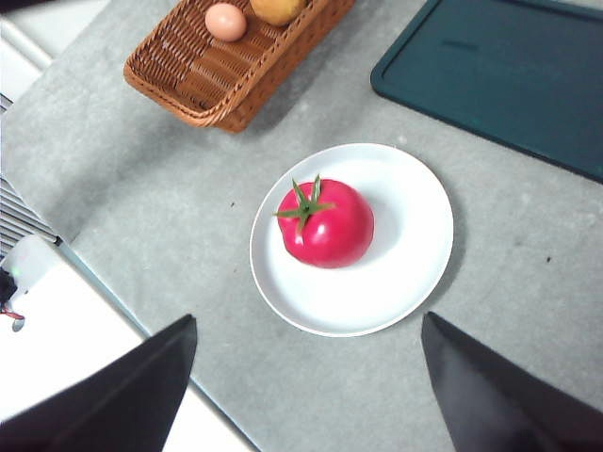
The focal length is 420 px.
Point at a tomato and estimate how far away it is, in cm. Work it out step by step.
Pixel: (325, 218)
Opposite edges: (281, 201), (368, 245)
Size in pixels = √((368 − 281)² + (245 − 201)²) = 97 px
Physical size ≈ 8.3 cm
Depth = focal length × physical size ÷ size in pixels = 420 × 8.3 ÷ 97 = 35.9 cm
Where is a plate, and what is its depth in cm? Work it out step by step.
Pixel: (359, 298)
Opposite edges: (250, 240), (452, 240)
Size in pixels = 452 − 250 = 202 px
Physical size ≈ 18.5 cm
Depth = focal length × physical size ÷ size in pixels = 420 × 18.5 ÷ 202 = 38.5 cm
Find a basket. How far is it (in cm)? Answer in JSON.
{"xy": [212, 82], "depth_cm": 54.6}
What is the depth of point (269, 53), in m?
0.443
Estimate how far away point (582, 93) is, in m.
0.371
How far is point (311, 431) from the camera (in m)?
0.337
